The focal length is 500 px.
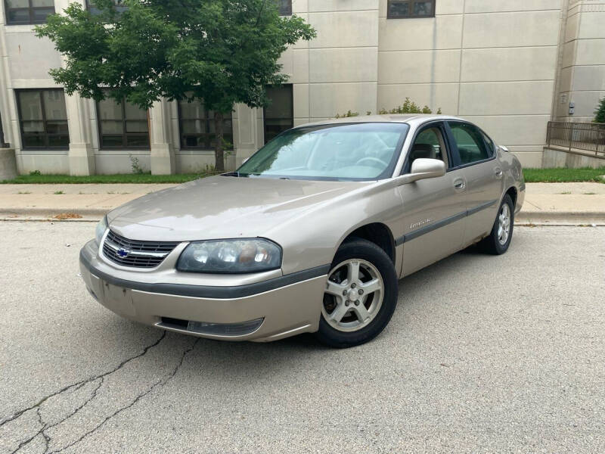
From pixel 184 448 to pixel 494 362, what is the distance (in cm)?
201

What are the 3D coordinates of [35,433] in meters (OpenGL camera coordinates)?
(-1.38, -1.07, -2.57)

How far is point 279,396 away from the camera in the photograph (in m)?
2.91

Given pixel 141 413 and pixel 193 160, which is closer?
pixel 141 413

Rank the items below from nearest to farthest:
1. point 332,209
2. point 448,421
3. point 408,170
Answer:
point 448,421, point 332,209, point 408,170

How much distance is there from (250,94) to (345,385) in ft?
33.0

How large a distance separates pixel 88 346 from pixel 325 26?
13.5m

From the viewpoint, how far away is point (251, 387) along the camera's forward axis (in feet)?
9.88

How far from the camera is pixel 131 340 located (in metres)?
3.69

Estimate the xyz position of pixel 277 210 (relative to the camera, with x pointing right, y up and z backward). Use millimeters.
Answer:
(-163, 105, -3203)

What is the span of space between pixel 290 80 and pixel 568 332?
13.0 m

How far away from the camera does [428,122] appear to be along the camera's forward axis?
4574 millimetres

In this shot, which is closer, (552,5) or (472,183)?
(472,183)

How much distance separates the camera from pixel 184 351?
3494mm

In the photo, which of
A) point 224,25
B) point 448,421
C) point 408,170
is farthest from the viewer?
point 224,25

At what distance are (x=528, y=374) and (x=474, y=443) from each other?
33.7 inches

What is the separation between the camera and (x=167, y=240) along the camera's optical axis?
2986mm

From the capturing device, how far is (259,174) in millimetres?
4512

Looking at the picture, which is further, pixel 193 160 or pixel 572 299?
pixel 193 160

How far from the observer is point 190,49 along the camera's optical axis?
9.48 meters

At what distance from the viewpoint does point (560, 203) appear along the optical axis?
8.53 meters

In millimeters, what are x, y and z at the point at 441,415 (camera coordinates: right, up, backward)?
(746, -1010, -2676)

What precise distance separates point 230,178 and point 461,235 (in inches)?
88.9
